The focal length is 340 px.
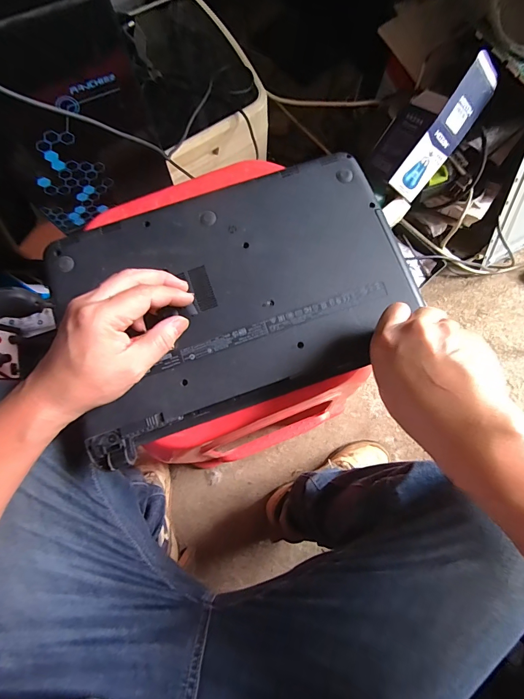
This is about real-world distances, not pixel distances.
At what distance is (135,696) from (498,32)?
0.925 m

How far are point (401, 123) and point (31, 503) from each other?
0.722 metres

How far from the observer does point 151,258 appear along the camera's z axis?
33.2cm

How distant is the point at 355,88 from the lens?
84.9cm

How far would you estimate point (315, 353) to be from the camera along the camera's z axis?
1.034ft

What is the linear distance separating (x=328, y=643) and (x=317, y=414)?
1.152ft

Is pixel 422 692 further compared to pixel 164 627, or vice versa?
pixel 164 627

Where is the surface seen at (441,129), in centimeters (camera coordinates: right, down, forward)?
(28.3, -34.7, 53.4)

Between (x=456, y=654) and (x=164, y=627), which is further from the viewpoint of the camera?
(x=164, y=627)

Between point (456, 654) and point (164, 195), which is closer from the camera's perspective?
point (456, 654)

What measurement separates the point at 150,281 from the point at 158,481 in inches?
20.34

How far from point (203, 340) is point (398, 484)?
0.248 metres

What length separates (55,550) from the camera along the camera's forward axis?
12.17 inches

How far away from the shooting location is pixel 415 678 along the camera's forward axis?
28.7cm

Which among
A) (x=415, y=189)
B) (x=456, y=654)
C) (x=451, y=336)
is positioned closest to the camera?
(x=451, y=336)

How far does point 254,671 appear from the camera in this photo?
30.9 cm

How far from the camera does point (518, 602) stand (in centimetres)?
27.5

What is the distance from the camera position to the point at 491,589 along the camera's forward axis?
27.7 centimetres

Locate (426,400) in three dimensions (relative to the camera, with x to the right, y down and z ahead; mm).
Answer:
(111, 35, 228)

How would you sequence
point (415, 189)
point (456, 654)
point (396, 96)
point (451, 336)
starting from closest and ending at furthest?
point (451, 336) < point (456, 654) < point (415, 189) < point (396, 96)

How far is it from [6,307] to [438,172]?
2.530 feet

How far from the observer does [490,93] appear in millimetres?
524

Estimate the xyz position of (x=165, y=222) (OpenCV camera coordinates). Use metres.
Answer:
(-0.096, -0.126, 0.335)
